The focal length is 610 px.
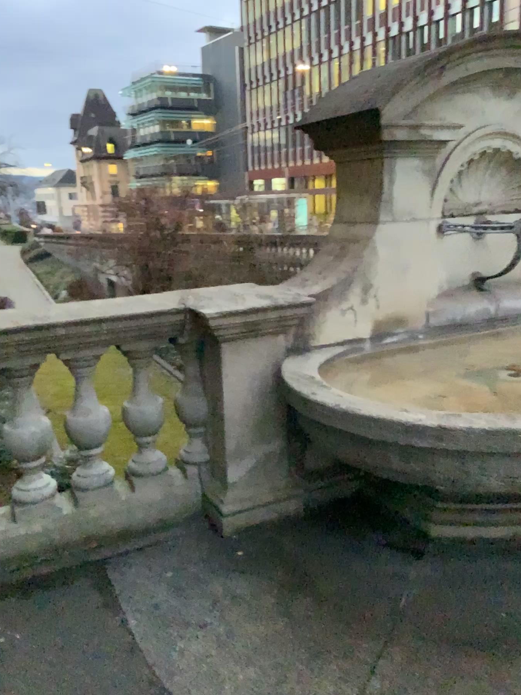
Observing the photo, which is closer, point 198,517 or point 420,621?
point 420,621

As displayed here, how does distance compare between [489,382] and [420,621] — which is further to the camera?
[489,382]

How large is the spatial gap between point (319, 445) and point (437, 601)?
2.36ft

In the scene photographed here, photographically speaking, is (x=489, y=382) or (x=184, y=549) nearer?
(x=184, y=549)

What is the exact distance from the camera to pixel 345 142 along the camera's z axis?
295cm

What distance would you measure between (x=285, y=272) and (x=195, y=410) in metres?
0.79

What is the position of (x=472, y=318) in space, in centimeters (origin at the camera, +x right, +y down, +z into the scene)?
(114, -16, 330)

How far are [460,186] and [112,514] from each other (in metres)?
2.37

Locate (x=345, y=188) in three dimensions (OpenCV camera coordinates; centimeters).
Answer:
(42, -78, 302)

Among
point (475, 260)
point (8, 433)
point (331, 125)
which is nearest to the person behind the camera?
point (8, 433)

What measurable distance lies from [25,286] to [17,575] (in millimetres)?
1196

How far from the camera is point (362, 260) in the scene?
9.66ft

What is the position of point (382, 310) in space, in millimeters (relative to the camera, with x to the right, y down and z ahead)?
(605, -185, 3029)

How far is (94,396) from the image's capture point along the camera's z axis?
2675 millimetres

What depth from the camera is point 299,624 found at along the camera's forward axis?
7.31 ft

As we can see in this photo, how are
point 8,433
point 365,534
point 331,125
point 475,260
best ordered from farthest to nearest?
point 475,260 > point 331,125 > point 365,534 > point 8,433

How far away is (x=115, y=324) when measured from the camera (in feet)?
8.36

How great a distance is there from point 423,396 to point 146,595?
63.7 inches

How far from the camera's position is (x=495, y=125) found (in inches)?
123

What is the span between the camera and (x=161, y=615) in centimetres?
229

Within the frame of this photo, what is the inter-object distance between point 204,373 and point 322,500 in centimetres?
84

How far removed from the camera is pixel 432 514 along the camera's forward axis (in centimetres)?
277

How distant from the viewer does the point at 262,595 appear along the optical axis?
2391mm
